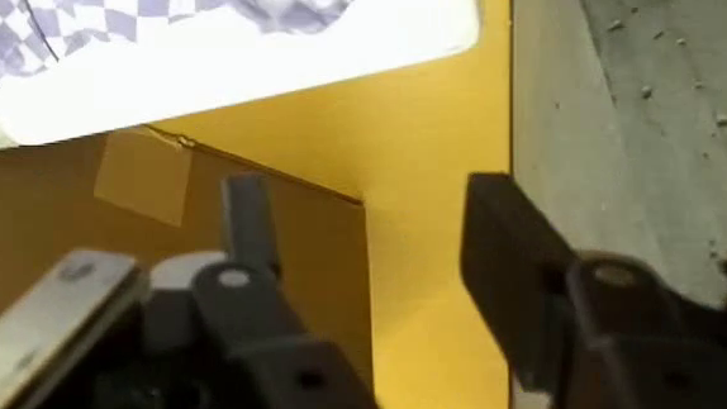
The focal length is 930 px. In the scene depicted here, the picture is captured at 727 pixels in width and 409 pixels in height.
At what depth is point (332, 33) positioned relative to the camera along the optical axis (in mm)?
448

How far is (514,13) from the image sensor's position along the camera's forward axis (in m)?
0.62

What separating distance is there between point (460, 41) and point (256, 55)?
0.325 feet

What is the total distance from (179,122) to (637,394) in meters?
0.63

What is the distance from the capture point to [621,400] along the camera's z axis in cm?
10.2

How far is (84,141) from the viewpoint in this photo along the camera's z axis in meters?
0.67

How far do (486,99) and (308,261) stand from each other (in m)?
0.18

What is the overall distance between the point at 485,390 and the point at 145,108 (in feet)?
2.07

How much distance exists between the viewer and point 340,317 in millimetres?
686

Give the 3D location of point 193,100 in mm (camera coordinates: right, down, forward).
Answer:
(-90, -55, 484)

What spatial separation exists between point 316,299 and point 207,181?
0.12 meters

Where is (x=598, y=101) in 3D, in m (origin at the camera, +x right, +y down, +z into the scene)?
(0.092, -0.042, 0.388)

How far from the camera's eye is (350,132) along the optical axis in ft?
2.37

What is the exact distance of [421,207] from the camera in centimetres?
79.1

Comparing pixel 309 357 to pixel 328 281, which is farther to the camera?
pixel 328 281

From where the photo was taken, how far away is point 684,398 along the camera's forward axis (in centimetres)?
10.2

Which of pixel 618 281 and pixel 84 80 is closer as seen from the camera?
pixel 618 281

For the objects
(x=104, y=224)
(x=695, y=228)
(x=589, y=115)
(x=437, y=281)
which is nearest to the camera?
(x=695, y=228)

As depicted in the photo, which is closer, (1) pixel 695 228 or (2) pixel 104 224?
(1) pixel 695 228

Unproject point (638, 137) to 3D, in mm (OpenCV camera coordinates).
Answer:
(96, -25, 348)

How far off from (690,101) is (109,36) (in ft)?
0.84

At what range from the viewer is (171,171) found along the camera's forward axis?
0.70 meters

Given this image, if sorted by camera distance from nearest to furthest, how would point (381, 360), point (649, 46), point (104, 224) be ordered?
point (649, 46) < point (104, 224) < point (381, 360)
